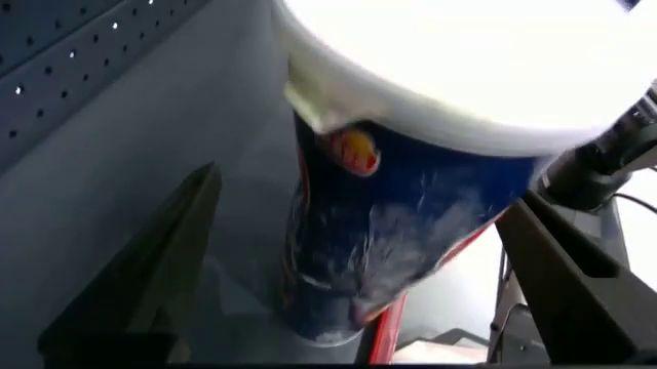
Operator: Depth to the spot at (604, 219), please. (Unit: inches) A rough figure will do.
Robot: 18 inches.
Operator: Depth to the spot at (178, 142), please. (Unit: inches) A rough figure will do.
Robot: 11 inches.
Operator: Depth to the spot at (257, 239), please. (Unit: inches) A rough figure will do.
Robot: 10 inches.
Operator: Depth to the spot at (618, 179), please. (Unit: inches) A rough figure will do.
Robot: 16 inches.
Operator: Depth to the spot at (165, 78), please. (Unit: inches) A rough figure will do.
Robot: 13 inches.
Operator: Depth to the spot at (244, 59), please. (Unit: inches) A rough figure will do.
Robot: 14 inches.
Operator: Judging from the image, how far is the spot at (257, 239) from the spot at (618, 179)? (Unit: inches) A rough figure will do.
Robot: 18 inches.
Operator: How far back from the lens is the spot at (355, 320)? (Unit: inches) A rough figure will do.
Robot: 6 inches.
